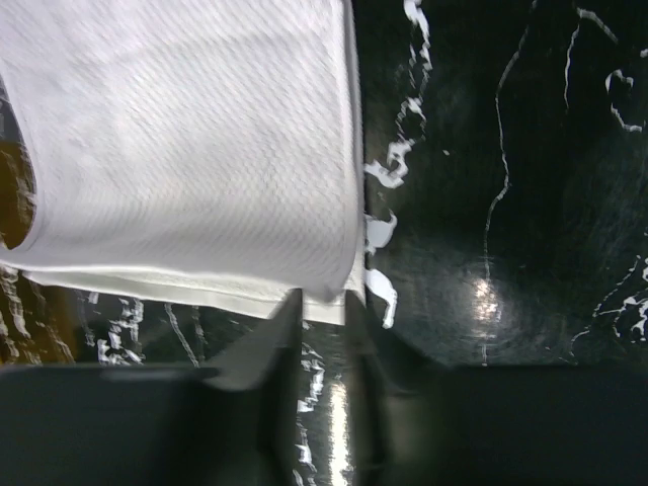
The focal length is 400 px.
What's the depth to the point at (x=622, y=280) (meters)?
0.159m

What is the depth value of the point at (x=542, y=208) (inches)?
6.4in

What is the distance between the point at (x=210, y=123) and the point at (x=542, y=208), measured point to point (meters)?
0.166m

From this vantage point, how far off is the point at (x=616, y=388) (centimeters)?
3.3cm

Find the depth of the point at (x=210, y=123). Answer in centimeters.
21.0cm

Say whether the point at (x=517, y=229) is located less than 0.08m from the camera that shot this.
no

